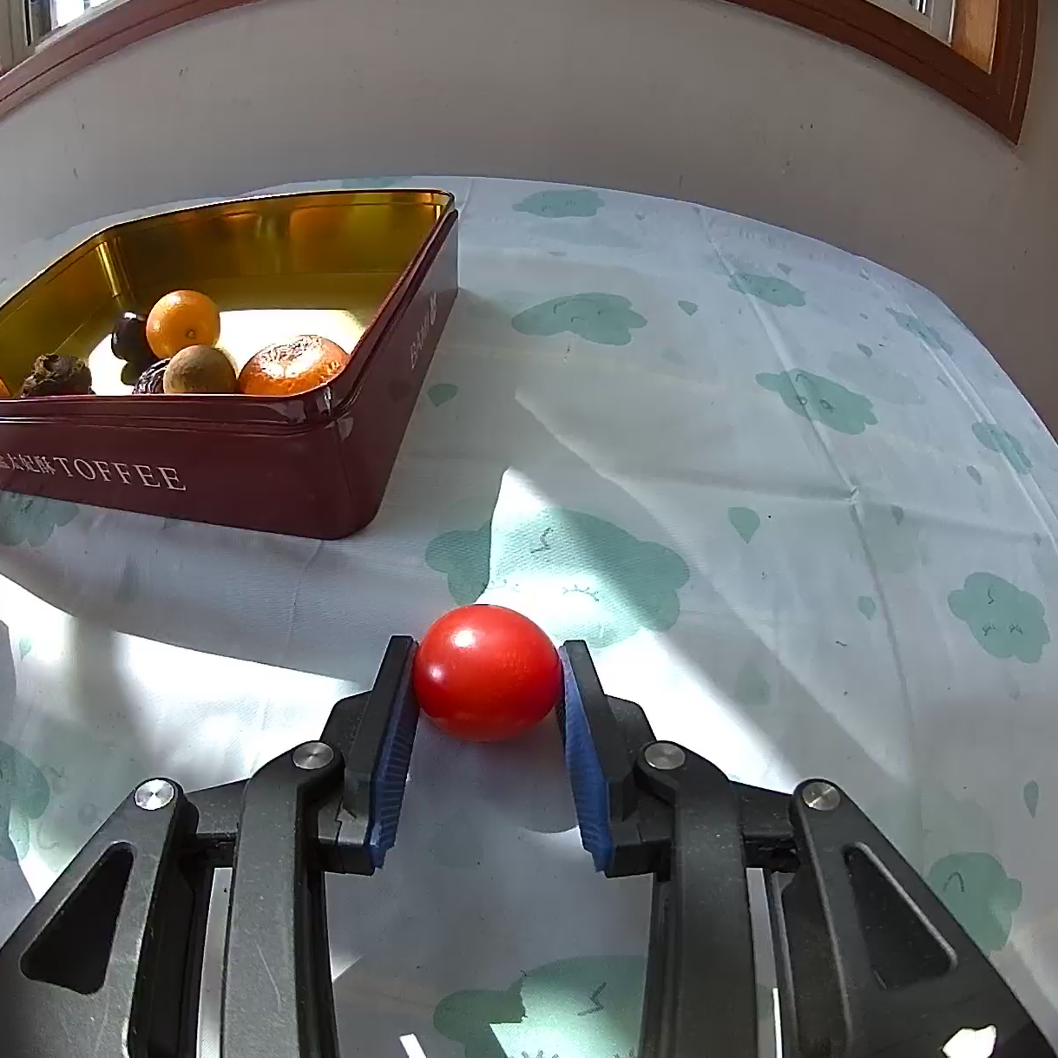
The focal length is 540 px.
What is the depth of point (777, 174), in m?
0.417
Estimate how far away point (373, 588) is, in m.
0.143
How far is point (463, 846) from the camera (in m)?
0.101
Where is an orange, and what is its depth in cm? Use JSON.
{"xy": [183, 319], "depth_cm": 19.0}
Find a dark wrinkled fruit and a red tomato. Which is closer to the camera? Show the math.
Dark wrinkled fruit: pixel (57, 374), depth ≈ 17.7 cm
Red tomato: pixel (487, 672), depth ≈ 10.1 cm
Comparison: 10.1 < 17.7
Answer: red tomato
